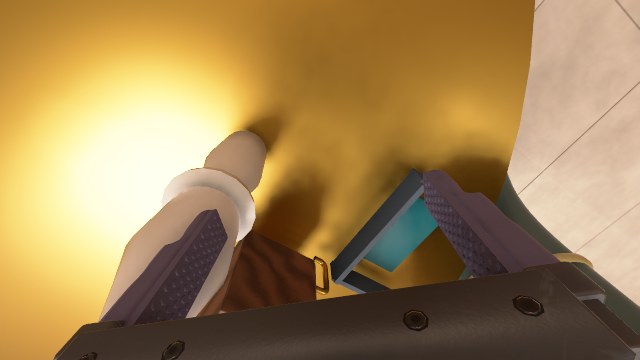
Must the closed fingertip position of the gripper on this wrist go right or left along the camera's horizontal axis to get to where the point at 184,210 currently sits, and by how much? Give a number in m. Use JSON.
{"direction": "left", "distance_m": 0.083}

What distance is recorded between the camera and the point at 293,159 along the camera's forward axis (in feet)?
1.179

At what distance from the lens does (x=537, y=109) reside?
112.3 cm

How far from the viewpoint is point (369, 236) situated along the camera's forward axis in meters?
0.364

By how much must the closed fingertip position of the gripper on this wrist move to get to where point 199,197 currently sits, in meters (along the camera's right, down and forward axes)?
(-0.081, -0.003, 0.037)

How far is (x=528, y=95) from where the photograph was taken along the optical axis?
109.7 centimetres

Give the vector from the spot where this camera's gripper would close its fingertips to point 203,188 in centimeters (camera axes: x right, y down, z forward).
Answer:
(-8.4, -0.8, 5.0)

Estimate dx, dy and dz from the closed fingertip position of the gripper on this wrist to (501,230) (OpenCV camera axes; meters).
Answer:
(0.059, 0.002, -0.062)

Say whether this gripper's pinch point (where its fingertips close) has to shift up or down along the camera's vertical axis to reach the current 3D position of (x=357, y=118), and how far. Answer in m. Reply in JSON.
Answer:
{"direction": "up", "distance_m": 0.089}

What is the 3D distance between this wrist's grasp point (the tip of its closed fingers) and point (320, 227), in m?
0.261

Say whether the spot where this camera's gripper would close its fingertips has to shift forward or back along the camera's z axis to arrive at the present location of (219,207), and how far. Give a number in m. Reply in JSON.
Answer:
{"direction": "forward", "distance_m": 0.039}

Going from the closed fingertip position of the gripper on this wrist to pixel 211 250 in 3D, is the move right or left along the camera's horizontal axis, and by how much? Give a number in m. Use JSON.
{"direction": "left", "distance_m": 0.054}

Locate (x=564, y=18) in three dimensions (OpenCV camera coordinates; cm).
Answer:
(86.1, -56.9, 98.3)

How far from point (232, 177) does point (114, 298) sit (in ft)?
0.352

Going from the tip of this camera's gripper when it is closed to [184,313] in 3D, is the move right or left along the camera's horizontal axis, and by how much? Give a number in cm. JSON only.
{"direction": "left", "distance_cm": 5.4}

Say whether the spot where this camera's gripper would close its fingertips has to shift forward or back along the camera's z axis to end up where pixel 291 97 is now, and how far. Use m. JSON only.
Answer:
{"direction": "forward", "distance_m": 0.173}

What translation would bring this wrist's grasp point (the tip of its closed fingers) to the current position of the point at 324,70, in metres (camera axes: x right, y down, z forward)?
(0.005, -0.138, 0.162)

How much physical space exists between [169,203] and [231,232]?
1.78 inches

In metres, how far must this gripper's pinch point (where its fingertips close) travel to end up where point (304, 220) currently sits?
0.254
